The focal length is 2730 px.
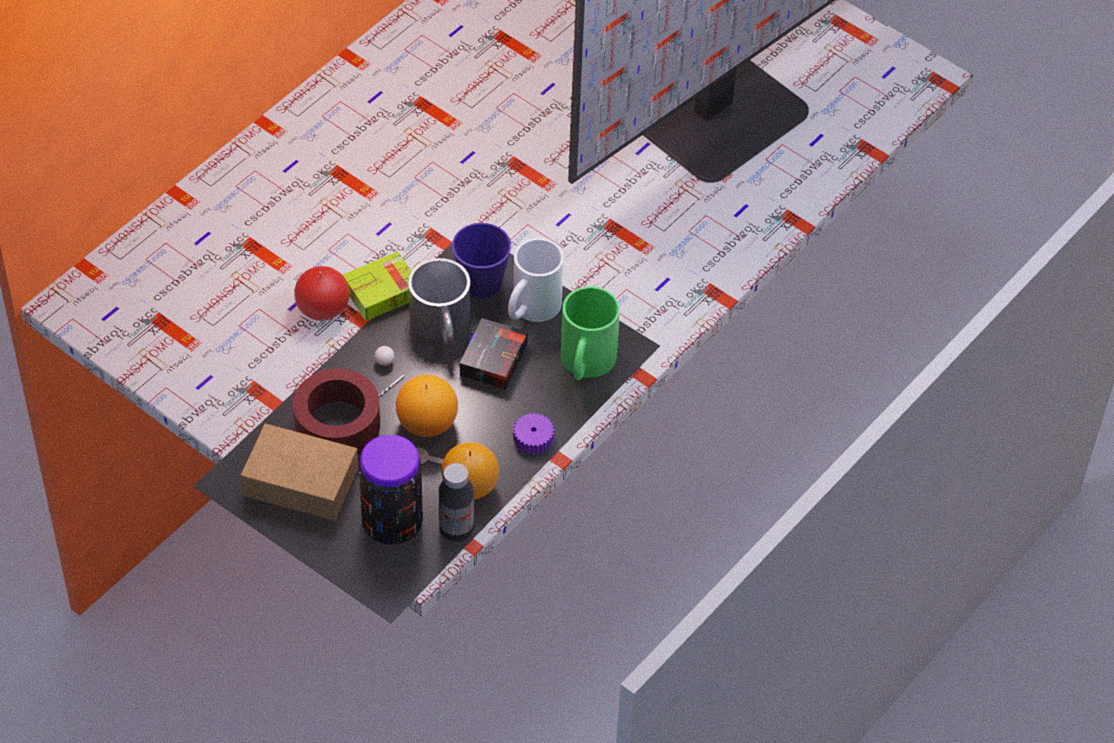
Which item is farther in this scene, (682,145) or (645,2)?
(682,145)

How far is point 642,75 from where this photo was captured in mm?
3718

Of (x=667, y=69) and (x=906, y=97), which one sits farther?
(x=906, y=97)

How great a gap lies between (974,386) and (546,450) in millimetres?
579

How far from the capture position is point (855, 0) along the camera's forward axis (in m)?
5.219

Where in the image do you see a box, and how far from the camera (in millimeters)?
[379,285], 3730 millimeters

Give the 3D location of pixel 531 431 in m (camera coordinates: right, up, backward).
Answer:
(-0.034, -0.080, -3.598)

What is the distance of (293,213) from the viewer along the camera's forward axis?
3.845 m

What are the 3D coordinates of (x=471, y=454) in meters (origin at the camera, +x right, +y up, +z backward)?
(-0.110, -0.107, -3.512)

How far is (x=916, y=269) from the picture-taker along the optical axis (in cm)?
481.5

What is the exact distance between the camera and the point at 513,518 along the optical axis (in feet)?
11.614

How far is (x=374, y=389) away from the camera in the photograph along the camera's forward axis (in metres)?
3.598

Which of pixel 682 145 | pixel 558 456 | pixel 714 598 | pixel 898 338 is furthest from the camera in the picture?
pixel 898 338

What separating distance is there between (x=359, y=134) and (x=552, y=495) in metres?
0.832

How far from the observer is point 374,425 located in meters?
3.581

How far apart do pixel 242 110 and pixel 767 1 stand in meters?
0.765

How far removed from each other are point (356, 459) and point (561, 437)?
277 millimetres

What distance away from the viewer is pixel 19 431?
179.27 inches
